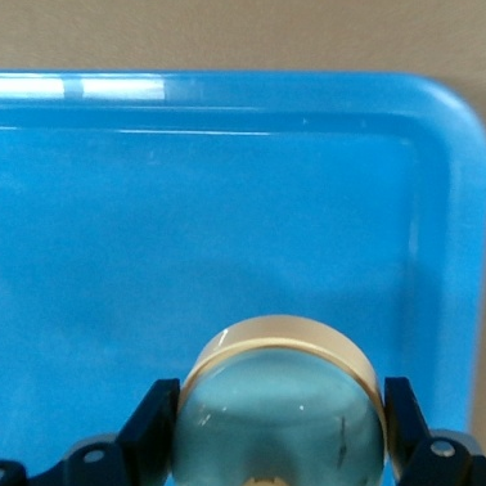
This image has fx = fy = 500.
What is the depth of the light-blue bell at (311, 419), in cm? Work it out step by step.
True size ≈ 5.6 cm
Edge pixels: (178, 419), (385, 419)
Size in pixels = 385 - 178 = 207 px
Depth = focal length · true size / size in pixels = 500 · 5.6 / 207 = 13.5 cm
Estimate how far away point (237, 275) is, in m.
0.224
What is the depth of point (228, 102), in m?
0.175
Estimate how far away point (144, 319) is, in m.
0.236
